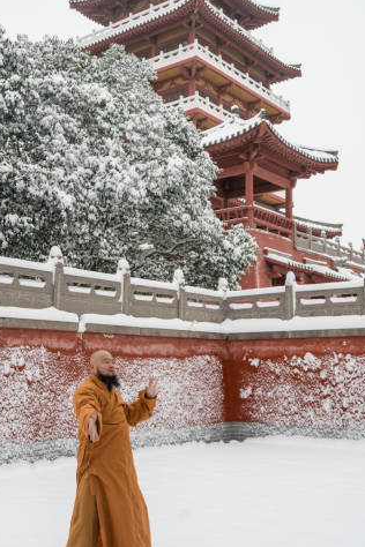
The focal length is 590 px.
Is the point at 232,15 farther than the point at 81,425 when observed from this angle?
Yes

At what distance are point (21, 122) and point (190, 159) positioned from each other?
12.5 feet

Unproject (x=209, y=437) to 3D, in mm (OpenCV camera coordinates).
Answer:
(535, 3240, 11471)

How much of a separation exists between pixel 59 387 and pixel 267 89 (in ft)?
78.3

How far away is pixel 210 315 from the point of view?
11917 millimetres

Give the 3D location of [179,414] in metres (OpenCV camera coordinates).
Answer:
(-0.05, 2.67, 10.98)

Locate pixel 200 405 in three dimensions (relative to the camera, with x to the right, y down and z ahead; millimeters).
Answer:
(349, 2581, 11387)

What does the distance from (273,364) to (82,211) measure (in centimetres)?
469

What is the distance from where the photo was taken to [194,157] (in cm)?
1317

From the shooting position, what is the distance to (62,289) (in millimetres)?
9049

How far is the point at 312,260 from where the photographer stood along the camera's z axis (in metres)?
19.4

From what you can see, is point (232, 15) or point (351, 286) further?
point (232, 15)

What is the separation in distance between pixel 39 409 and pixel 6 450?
79 centimetres

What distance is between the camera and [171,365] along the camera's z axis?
1091 centimetres

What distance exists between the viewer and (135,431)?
1009cm

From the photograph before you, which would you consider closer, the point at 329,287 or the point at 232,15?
the point at 329,287

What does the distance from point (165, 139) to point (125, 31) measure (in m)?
15.5

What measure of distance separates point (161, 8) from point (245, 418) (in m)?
20.3

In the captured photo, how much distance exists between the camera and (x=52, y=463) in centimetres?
854

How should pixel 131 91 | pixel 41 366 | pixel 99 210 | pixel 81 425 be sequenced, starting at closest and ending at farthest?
pixel 81 425
pixel 41 366
pixel 99 210
pixel 131 91

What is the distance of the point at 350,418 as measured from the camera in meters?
10.5

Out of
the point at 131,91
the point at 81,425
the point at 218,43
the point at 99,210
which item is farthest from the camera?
the point at 218,43

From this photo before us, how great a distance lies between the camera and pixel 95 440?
351 cm
